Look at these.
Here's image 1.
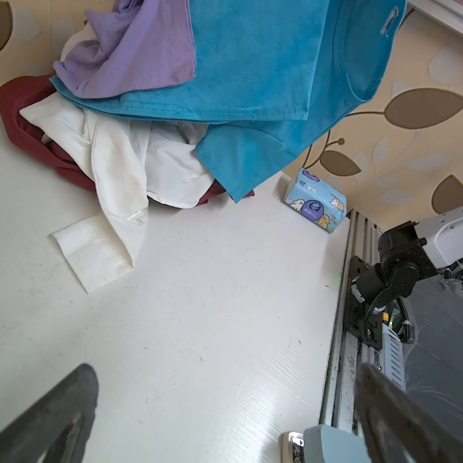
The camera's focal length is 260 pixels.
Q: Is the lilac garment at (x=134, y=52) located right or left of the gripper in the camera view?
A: Left.
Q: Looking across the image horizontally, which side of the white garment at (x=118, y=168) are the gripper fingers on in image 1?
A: Right.
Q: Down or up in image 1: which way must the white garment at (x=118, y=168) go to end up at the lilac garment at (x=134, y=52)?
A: Up.
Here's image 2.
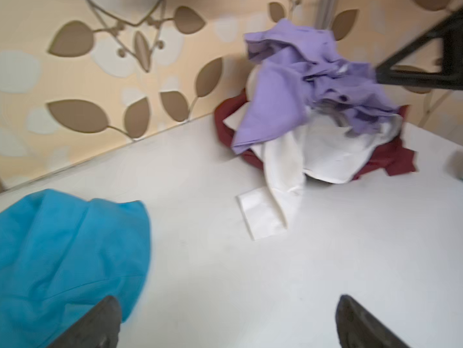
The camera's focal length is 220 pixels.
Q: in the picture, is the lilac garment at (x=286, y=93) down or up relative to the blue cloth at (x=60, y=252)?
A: Up.
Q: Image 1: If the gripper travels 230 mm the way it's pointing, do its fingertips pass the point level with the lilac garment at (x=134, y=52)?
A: No.
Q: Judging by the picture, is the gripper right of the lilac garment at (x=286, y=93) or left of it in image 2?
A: Left.
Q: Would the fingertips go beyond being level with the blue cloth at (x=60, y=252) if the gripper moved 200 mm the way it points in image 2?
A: Yes.
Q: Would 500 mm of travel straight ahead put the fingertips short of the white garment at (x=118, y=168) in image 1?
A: No.
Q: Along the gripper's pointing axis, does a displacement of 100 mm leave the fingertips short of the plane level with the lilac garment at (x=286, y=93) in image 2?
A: Yes.
